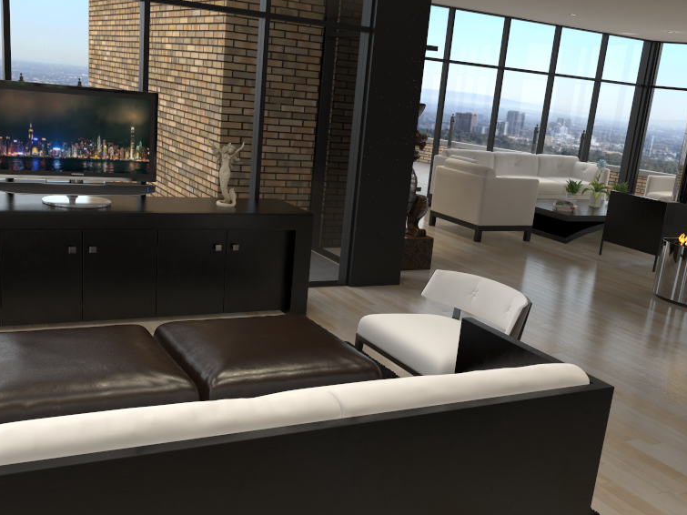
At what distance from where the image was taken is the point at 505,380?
2.50 metres

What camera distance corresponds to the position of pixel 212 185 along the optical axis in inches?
237

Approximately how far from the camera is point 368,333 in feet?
14.1

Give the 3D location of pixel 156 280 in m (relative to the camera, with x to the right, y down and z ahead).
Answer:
(-1.21, 0.15, 5.26)

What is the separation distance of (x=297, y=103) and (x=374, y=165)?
80 centimetres

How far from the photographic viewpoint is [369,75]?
20.7 ft

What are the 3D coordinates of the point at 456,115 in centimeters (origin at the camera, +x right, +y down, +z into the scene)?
(163, -204, 1172)

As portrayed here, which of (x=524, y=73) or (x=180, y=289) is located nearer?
(x=180, y=289)

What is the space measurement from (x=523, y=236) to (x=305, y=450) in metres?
7.90

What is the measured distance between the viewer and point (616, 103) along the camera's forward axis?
13.1m

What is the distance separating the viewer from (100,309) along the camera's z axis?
5.12 meters

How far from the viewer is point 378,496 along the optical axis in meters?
2.28

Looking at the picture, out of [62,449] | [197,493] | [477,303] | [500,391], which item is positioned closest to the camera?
[62,449]

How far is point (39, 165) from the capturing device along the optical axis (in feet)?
16.3

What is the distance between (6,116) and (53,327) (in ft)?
4.18

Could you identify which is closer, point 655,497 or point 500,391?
point 500,391

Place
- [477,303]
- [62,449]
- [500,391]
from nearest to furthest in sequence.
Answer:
[62,449] < [500,391] < [477,303]

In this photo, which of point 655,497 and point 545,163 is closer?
point 655,497

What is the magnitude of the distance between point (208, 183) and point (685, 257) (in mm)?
4180

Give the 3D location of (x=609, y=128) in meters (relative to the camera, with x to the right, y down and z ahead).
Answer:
(4.35, -2.10, 13.21)

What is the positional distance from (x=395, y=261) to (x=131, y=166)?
248 cm

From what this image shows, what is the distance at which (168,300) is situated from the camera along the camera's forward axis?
532 centimetres

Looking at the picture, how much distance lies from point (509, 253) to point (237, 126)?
391 centimetres
